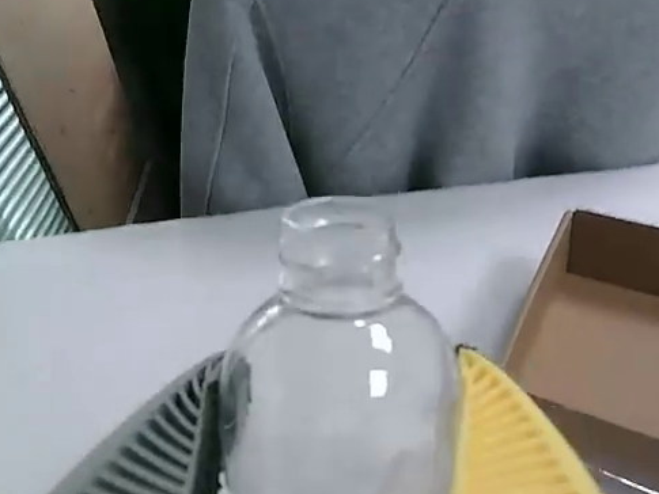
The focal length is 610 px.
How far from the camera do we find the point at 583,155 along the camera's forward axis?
20.55 inches

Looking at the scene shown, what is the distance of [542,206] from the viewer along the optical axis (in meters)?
0.494

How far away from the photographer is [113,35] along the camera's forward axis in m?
1.332

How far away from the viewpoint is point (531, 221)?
482 mm

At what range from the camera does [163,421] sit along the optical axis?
12.0 centimetres

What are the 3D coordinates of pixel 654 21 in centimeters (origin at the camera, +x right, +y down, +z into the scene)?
(23.8, -16.6, 45.6)

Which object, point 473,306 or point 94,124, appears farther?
point 94,124

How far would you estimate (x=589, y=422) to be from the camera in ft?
0.970

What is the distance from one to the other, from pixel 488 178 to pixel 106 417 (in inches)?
13.69

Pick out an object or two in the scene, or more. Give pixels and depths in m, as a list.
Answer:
- uncapped bottle [339, 377]: 0.123 m

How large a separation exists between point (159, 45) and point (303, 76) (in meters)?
1.193

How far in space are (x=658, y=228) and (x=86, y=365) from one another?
0.376m

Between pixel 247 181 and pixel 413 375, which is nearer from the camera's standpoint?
pixel 413 375

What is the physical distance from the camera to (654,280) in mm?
401

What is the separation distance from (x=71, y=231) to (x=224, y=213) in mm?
636

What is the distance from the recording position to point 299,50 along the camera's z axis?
46.7cm

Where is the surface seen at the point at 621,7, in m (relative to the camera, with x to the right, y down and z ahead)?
(0.211, -0.173, 0.448)

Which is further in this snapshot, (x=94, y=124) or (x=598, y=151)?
(x=94, y=124)
